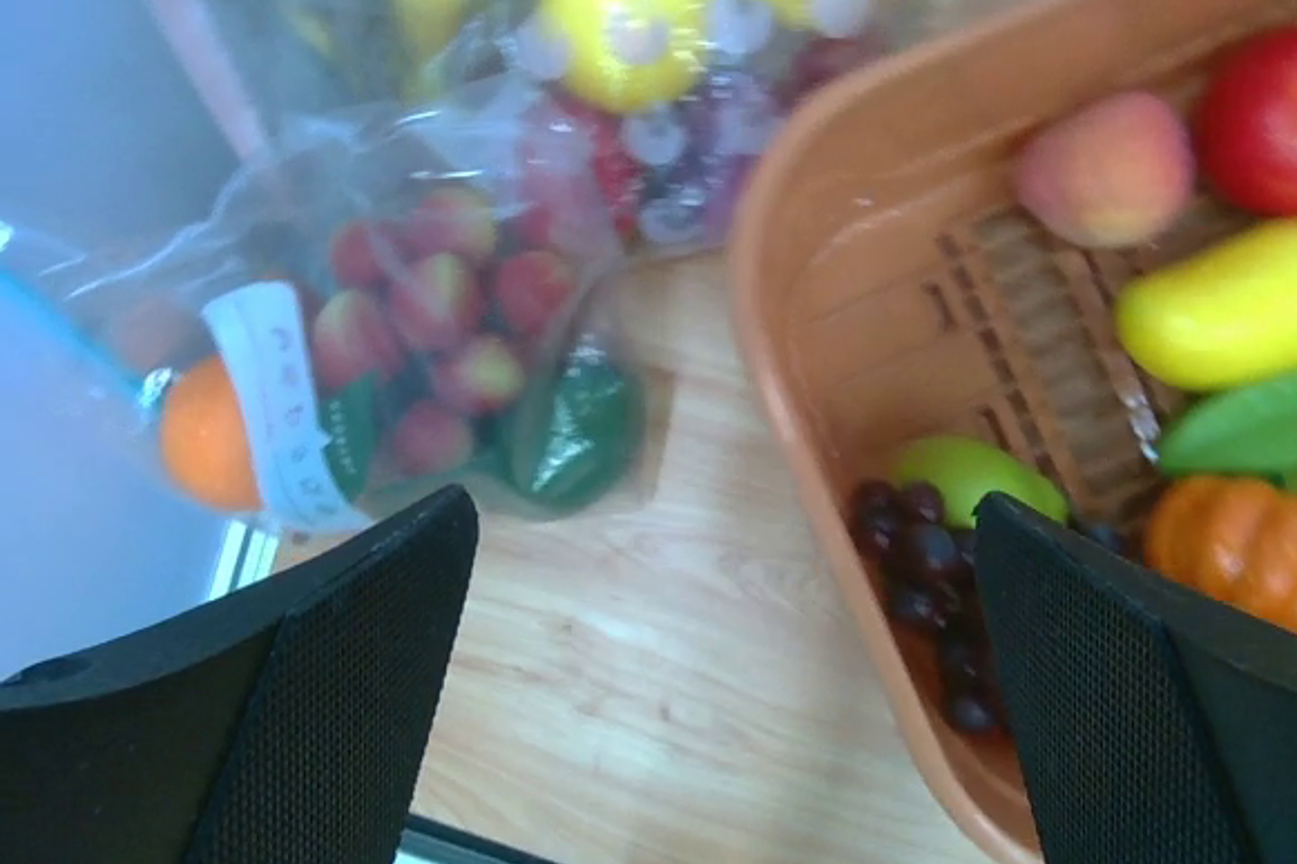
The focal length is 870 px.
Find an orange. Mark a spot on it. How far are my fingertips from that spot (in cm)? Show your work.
Where the fingertips would meet: pixel (722, 512), depth ≈ 14.9 cm
Orange: pixel (202, 425), depth ≈ 37.3 cm
Forward = object depth - fingertip depth = 37.3 - 14.9 = 22.4 cm
Right of the fingertips ≈ -22.7 cm
Down from the fingertips ≈ -0.6 cm
Total distance = √(forward² + right² + down²) = √(22.4² + (-22.7)² + (-0.6)²) = 31.9 cm
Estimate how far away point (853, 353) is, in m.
0.413
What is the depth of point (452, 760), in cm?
43.8
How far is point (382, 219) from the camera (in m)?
0.364
